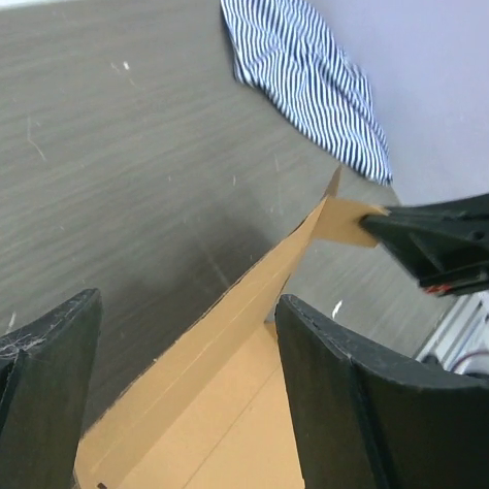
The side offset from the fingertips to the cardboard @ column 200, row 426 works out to 1.4 cm right.
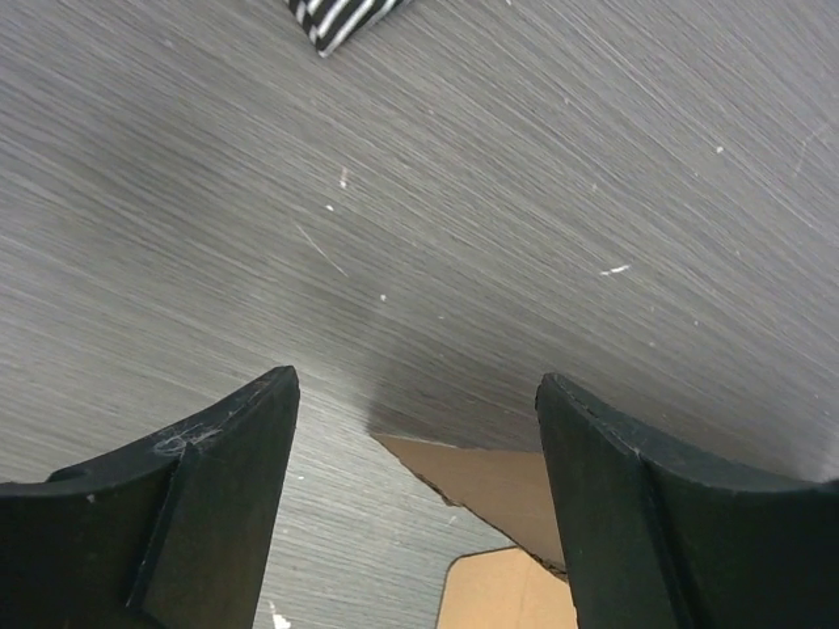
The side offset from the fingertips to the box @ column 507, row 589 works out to 5.9 cm right.
